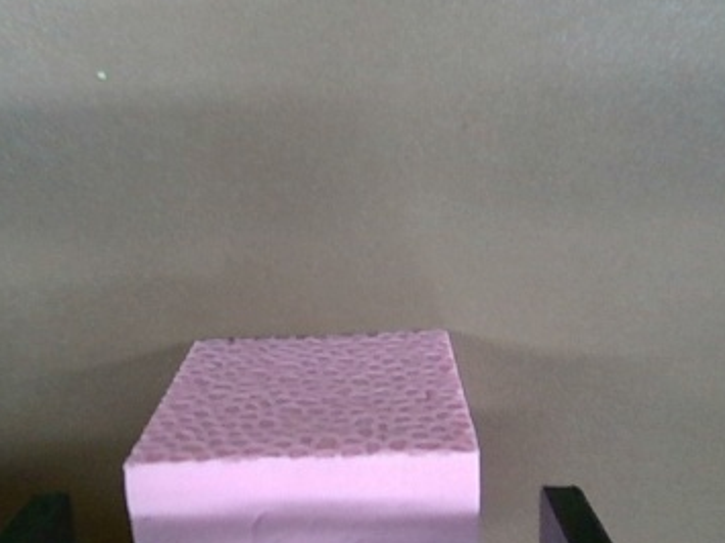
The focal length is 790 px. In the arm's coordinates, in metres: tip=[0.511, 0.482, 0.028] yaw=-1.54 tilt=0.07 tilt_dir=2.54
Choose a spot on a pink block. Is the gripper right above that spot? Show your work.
Pink block: pixel (309, 511)
Going straight down, the gripper lands at: (308, 503)
Offset right in the picture ≈ 0.005 m
Offset up in the picture ≈ 0.021 m
Picture right, in the arm's axes = (cos(yaw), sin(yaw)) = (cos(-1.54), sin(-1.54)) = (0.031, -1.000)
Picture up, in the arm's axes = (-sin(yaw), cos(yaw)) = (1.000, 0.031)
Move = offset right * picture right + offset up * picture up = 0.005 * (0.031, -1.000) + 0.021 * (1.000, 0.031) = (0.021, -0.004) m
New position = tip + move = (0.511, 0.482) + (0.021, -0.004) = (0.532, 0.478) m
Length of the move = sqrt(0.021^2 + (-0.004)^2) = 0.021 m
Lined up (within 0.02 m)? 0.021 >= 0.02, so no
